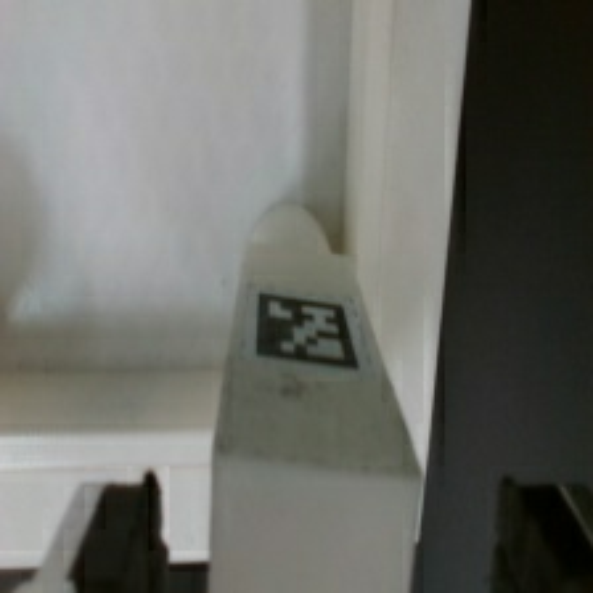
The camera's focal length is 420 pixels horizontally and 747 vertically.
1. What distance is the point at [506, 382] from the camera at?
17.0 centimeters
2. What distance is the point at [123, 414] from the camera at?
13.7 centimeters
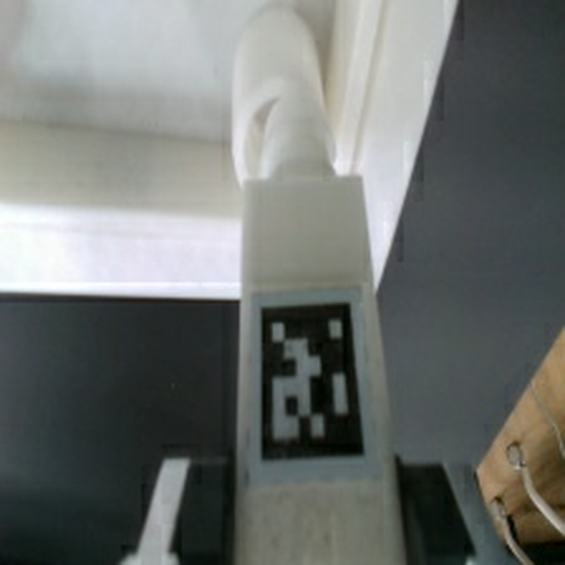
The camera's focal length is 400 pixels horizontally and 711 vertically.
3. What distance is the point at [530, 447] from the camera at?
188.9 centimeters
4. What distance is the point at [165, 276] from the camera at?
15.9 centimeters
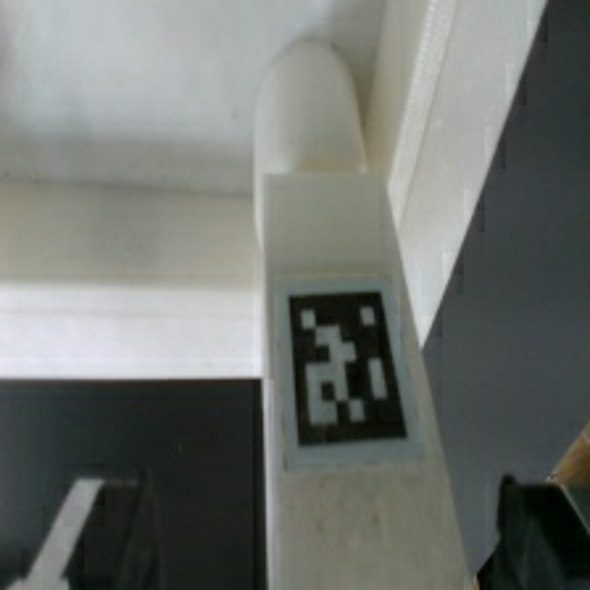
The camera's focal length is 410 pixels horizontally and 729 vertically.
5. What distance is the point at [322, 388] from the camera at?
8.0 centimeters
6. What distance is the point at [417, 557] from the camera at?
6.9 centimeters
